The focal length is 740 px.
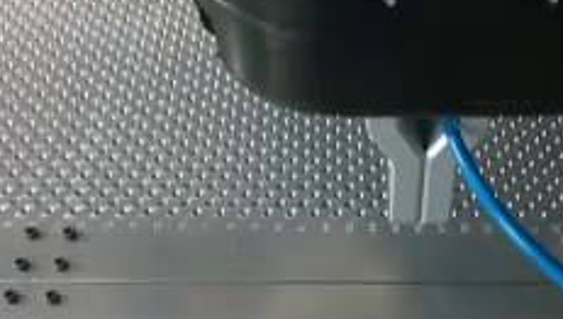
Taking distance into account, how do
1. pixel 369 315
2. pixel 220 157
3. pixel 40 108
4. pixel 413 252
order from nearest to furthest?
pixel 369 315 → pixel 413 252 → pixel 220 157 → pixel 40 108

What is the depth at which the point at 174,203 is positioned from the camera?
25.35 inches

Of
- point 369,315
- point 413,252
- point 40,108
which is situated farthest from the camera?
point 40,108

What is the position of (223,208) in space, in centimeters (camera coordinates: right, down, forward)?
(-4.9, 4.2, 63.9)

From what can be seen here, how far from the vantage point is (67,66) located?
0.766 m

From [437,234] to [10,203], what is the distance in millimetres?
358

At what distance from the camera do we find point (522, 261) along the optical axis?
593 millimetres

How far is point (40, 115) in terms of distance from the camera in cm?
71.9

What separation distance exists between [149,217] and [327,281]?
6.32 inches

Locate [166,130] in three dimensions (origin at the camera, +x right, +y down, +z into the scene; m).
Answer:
(-0.105, -0.027, 0.703)

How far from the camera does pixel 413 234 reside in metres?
0.615

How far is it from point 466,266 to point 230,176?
221 mm

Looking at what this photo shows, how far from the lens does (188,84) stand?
2.452 feet

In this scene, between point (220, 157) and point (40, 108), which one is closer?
point (220, 157)

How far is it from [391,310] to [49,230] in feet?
0.933

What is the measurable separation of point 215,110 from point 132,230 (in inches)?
6.04

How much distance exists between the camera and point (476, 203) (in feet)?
2.087

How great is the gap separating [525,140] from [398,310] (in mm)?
232

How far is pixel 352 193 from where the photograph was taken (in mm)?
647

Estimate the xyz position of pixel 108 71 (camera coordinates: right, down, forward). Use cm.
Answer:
(-16.9, -8.6, 75.9)

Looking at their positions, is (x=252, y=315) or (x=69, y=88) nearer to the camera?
(x=252, y=315)

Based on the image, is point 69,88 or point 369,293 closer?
point 369,293

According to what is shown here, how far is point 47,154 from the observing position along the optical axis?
0.685 metres
